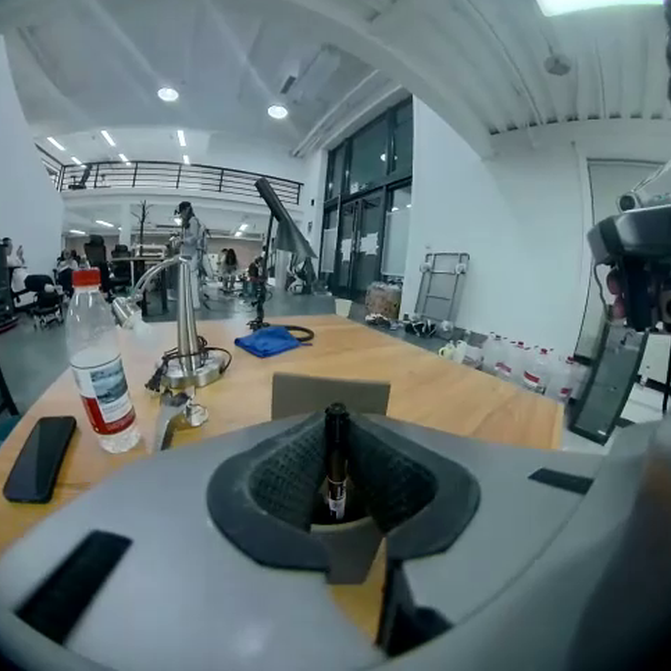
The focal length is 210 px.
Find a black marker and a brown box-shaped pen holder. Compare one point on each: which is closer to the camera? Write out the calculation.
Black marker: pixel (336, 464), depth: about 9.5 cm
Brown box-shaped pen holder: pixel (302, 393), depth: about 13.8 cm
Depths: 9.5 < 13.8
Closer to the camera: black marker
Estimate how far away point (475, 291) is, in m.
2.290
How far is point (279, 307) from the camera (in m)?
3.492
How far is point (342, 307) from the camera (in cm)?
331.0
